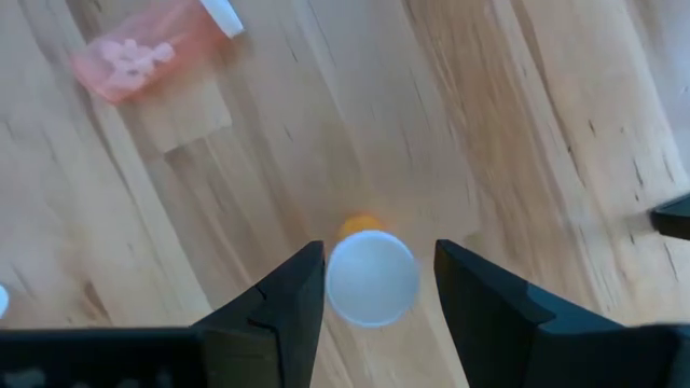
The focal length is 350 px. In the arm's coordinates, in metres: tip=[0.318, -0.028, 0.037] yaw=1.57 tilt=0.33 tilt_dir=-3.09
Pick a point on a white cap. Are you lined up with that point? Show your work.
White cap: pixel (371, 277)
Going straight down, the gripper lands at: (386, 254)
Gap right in the picture ≈ -0.006 m
Gap up in the picture ≈ -0.004 m
Picture right, in the arm's axes = (cos(yaw), sin(yaw)) = (cos(1.57), sin(1.57)) = (0.001, 1.000)
Picture up, in the arm's axes = (-sin(yaw), cos(yaw)) = (-1.000, 0.001)
Move = gap right × picture right + gap up × picture up = -0.006 × (0.001, 1.000) + (-0.004) × (-1.000, 0.001) = (0.004, -0.006) m
Goal = tip + move = (0.318, -0.028) + (0.004, -0.006) = (0.322, -0.034) m
Distance to move = √(0.004² + (-0.006)²) = 0.007 m
Lined up (within 0.02 m)? 0.007 < 0.02, so yes
